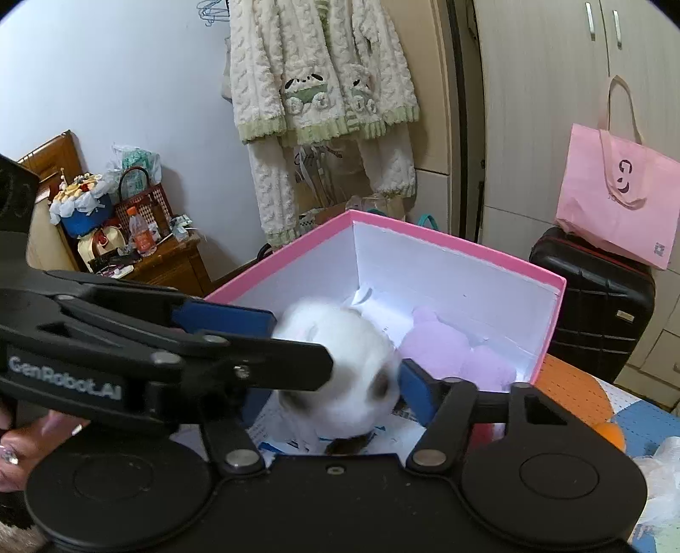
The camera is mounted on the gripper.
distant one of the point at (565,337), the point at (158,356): The point at (565,337)
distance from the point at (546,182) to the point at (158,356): 0.92 m
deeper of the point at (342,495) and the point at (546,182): The point at (546,182)
